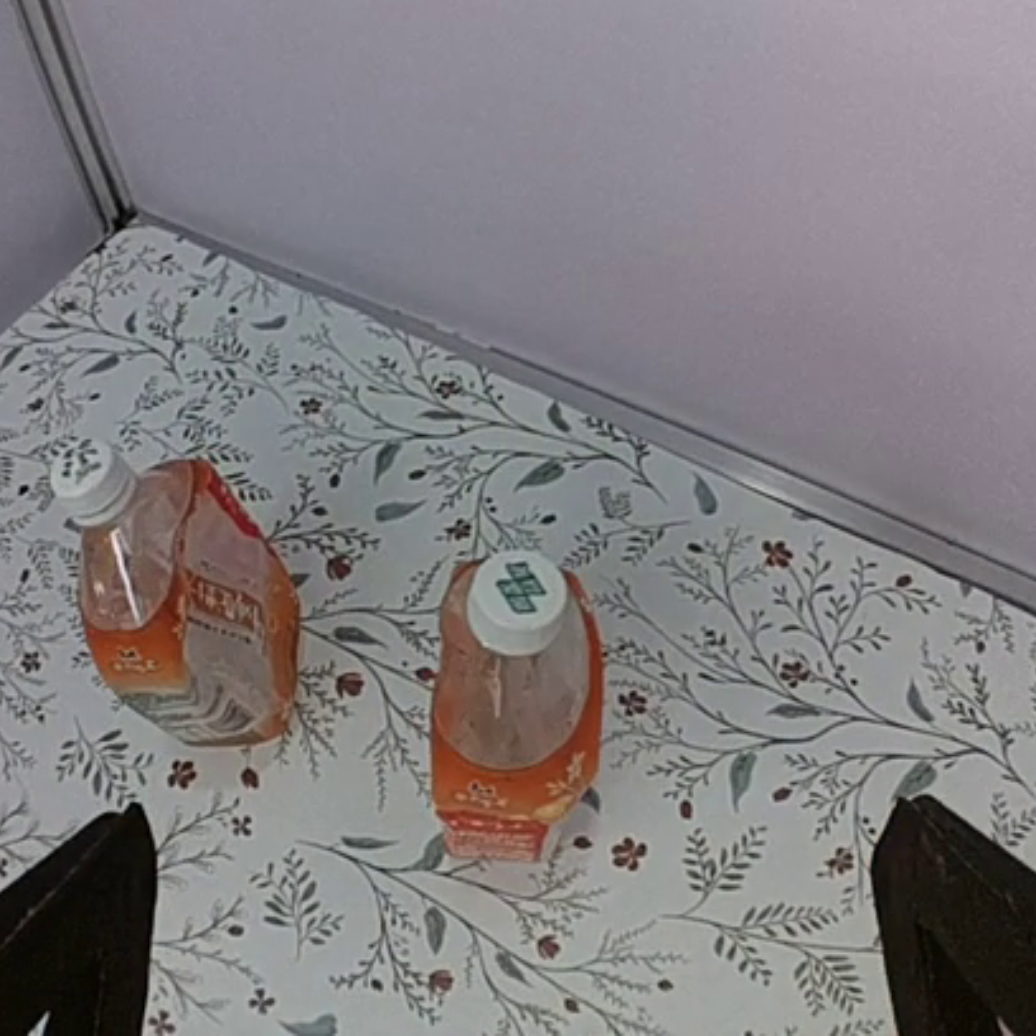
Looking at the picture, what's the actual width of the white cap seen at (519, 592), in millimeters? 30mm
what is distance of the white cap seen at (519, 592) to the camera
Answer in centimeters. 26.0cm
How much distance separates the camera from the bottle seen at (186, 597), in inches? 13.3in
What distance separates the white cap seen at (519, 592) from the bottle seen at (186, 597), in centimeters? 15.9cm
